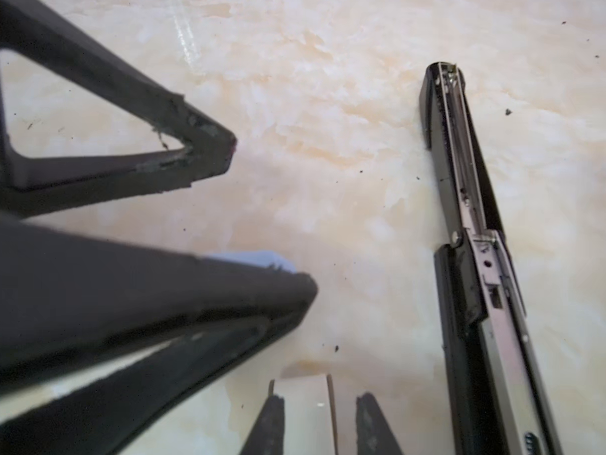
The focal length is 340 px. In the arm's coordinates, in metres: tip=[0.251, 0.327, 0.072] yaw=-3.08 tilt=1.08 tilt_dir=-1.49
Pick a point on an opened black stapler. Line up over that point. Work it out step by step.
Opened black stapler: at (496, 295)
Spot straight below the gripper: (317, 425)
Offset right in the image ≈ 0.081 m
Offset up in the image ≈ 0.048 m
Image right, in the arm's axes = (cos(yaw), sin(yaw)) = (cos(-3.08), sin(-3.08)) = (-0.998, -0.062)
Image up, in the arm's axes = (-sin(yaw), cos(yaw)) = (0.062, -0.998)
Move = offset right × image right + offset up × image up = 0.081 × (-0.998, -0.062) + 0.048 × (0.062, -0.998) = (-0.078, -0.053) m
Target = tip + move = (0.251, 0.327) + (-0.078, -0.053) = (0.173, 0.274) m
Length of the move = √((-0.078)² + (-0.053)²) = 0.094 m
Lined up before moving (within 0.02 m)? 0.094 ≥ 0.02, so no
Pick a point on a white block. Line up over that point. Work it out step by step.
White block: at (306, 440)
Spot straight below the gripper: (317, 425)
Offset right in the image ≈ -0.004 m
Offset up in the image ≈ -0.004 m
Image right, in the arm's axes = (cos(yaw), sin(yaw)) = (cos(-3.08), sin(-3.08)) = (-0.998, -0.062)
Image up, in the arm's axes = (-sin(yaw), cos(yaw)) = (0.062, -0.998)
Move = offset right × image right + offset up × image up = -0.004 × (-0.998, -0.062) + (-0.004) × (0.062, -0.998) = (0.004, 0.004) m
Target = tip + move = (0.251, 0.327) + (0.004, 0.004) = (0.255, 0.331) m
Length of the move = √(0.004² + 0.004²) = 0.006 m
Lined up before moving (within 0.02 m)? 0.006 < 0.02, so yes
